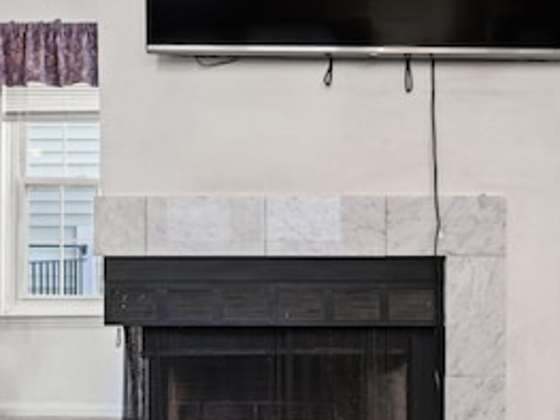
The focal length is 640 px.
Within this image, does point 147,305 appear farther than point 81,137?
No

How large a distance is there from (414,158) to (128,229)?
2.58ft

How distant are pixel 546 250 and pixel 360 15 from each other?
0.79 m

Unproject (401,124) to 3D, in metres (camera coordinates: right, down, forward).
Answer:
(0.33, -0.22, 1.75)

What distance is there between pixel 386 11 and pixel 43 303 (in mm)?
2802

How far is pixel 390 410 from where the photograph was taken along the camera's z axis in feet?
5.56

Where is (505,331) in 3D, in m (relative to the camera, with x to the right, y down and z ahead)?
(0.60, 0.33, 1.67)

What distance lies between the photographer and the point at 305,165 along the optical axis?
1.74 meters

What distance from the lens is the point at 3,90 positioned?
3.71 meters

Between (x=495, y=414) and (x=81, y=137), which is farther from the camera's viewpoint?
(x=81, y=137)

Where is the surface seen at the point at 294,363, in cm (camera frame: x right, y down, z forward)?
(4, 42, 169)

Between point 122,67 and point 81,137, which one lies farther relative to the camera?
point 81,137

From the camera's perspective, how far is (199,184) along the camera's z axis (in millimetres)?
1725

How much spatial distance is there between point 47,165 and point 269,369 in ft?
8.39

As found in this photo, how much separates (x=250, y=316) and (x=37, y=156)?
2565 mm

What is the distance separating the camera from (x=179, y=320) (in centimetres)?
165

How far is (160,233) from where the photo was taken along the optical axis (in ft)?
5.49

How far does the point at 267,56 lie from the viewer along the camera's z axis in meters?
1.75

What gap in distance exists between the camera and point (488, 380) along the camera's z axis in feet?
5.39

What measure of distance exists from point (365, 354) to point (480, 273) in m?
0.37

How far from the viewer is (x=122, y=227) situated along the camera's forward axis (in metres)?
1.68
